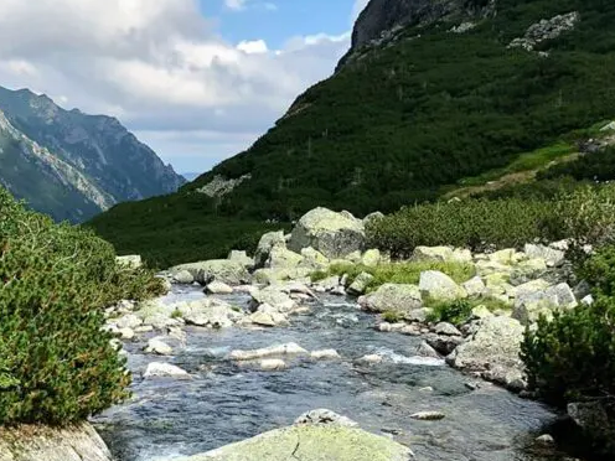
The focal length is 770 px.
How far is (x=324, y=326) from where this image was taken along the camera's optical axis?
3646 cm

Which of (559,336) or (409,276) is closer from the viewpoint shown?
(559,336)

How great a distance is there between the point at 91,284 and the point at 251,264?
4303 cm

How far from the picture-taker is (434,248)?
190ft

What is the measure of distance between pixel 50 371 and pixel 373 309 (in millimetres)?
27869

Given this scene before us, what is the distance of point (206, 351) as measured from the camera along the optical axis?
2993 cm

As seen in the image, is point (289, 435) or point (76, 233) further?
point (76, 233)

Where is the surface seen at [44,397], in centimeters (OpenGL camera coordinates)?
(-527, -334, -1484)

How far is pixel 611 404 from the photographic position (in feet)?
56.9

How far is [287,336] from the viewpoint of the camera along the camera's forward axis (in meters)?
33.9

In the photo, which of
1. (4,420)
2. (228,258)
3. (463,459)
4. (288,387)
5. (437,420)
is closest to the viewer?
(4,420)

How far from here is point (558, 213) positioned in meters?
55.1

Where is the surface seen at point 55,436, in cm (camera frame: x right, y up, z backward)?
(-514, -421, -1507)

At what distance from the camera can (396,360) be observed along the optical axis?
1137 inches

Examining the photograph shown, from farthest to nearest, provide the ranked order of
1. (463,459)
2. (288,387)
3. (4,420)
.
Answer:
(288,387) > (463,459) > (4,420)

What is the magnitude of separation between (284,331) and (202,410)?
14.0 meters

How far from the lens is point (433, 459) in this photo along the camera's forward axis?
1760 centimetres

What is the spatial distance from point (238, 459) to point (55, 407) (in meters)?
3.89

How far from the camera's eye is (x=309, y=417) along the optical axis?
58.7ft

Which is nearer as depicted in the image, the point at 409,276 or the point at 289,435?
the point at 289,435

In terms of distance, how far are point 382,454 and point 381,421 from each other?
5828mm

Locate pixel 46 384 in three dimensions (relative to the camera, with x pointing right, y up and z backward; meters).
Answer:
(-5.23, -3.10, -14.92)

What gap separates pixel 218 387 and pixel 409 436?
7.42 m
